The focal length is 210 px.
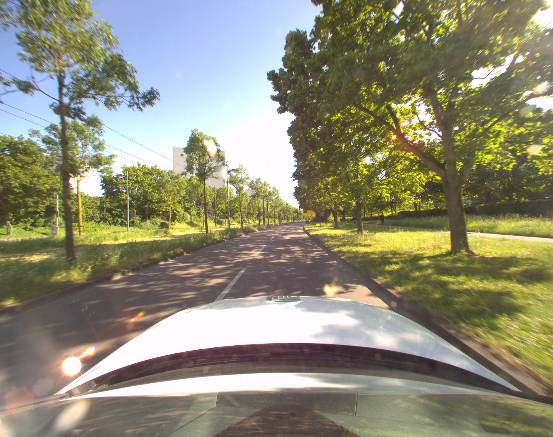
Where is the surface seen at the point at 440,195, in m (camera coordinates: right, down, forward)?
(32.07, -4.20, 41.55)

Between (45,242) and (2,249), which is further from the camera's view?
(45,242)

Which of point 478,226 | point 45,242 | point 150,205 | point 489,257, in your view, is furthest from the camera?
point 150,205

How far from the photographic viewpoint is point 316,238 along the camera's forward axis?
14.6m

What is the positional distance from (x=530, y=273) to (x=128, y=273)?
9.85 meters

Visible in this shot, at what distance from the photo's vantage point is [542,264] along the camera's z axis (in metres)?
4.39

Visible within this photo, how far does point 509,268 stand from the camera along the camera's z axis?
16.1ft

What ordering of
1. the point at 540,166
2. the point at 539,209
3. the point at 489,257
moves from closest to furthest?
the point at 489,257, the point at 540,166, the point at 539,209

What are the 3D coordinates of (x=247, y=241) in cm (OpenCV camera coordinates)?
(-233, 170, 1469)

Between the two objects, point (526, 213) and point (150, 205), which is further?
point (150, 205)

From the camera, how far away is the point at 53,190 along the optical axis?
907 inches

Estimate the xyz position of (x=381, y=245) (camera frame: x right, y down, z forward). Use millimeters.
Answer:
(4686, 1308, 9598)

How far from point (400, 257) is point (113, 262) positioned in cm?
880

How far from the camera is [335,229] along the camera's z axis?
78.6 feet

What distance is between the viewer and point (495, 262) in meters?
5.46

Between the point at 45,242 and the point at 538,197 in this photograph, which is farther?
the point at 538,197

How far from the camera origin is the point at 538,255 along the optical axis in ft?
15.0

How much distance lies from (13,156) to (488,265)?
38.3 meters

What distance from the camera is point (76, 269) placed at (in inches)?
201

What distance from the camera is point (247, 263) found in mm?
7281

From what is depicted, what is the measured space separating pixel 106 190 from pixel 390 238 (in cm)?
4861

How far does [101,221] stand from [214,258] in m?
36.8

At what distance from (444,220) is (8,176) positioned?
4201cm
